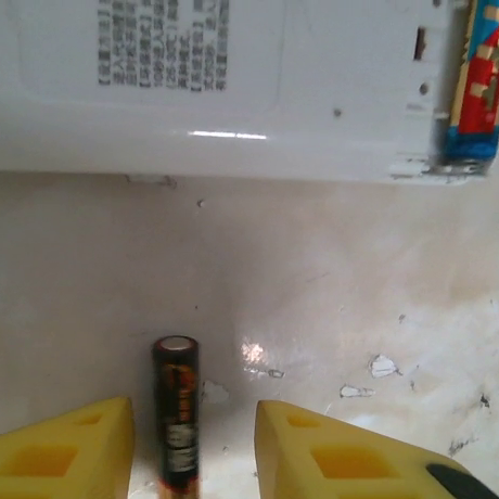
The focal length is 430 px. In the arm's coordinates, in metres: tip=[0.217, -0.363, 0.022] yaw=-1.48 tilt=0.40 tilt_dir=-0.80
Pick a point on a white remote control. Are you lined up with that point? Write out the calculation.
White remote control: pixel (135, 87)
Where the gripper would land: (195, 419)
Error right in the image ≈ -0.014 m
Error up in the image ≈ 0.067 m
Image right, in the arm's axes = (cos(yaw), sin(yaw)) = (cos(-1.48), sin(-1.48)) = (0.091, -0.996)
Image up, in the arm's axes = (-sin(yaw), cos(yaw)) = (0.996, 0.091)
Move = error right × image right + error up × image up = -0.014 × (0.091, -0.996) + 0.067 × (0.996, 0.091) = (0.065, 0.020) m
Target = tip + move = (0.217, -0.363) + (0.065, 0.020) = (0.282, -0.343) m
Length of the move = √(0.065² + 0.020²) = 0.068 m
Lined up (within 0.02 m)? 0.068 ≥ 0.02, so no
